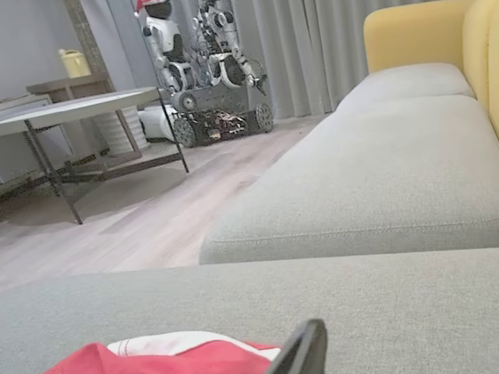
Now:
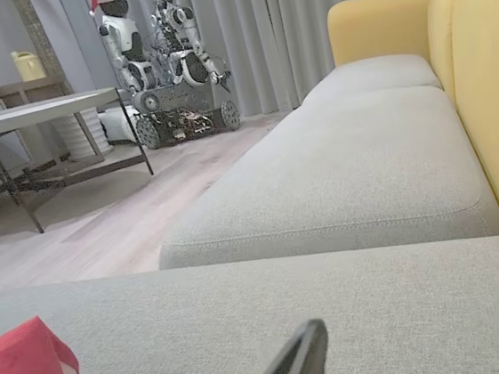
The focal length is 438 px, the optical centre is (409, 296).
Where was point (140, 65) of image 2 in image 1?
[180, 66]
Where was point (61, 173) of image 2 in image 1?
[101, 167]
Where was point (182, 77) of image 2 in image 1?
[220, 79]
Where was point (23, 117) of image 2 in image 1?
[69, 112]
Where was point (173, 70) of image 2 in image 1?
[212, 72]
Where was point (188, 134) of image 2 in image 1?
[223, 135]
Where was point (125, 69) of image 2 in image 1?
[166, 70]
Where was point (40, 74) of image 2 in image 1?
[85, 71]
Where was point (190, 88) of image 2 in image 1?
[227, 90]
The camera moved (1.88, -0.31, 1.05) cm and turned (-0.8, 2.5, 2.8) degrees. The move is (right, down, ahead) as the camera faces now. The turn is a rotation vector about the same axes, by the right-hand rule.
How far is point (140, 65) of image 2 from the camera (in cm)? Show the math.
Same point in image 1: (180, 66)
Lens distortion: too large to triangulate
Estimated depth ~ 318.2 cm
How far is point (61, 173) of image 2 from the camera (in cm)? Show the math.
Same point in image 1: (101, 167)
Lens distortion: too large to triangulate
Estimated depth ~ 256.2 cm
